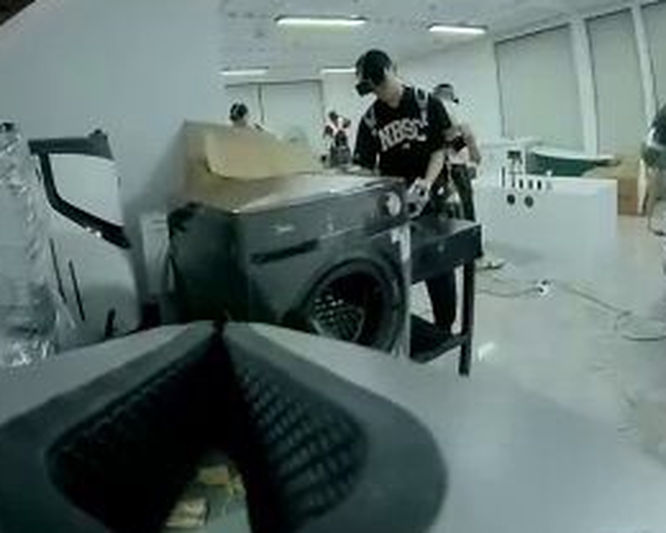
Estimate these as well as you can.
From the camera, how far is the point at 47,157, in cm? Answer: 109.6
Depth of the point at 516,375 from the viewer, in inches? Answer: 81.5
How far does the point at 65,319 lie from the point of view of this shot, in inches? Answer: 32.7
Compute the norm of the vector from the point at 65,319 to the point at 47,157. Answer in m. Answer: 0.678
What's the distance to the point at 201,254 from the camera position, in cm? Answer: 104.1
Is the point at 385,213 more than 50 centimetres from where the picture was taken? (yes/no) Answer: Yes.
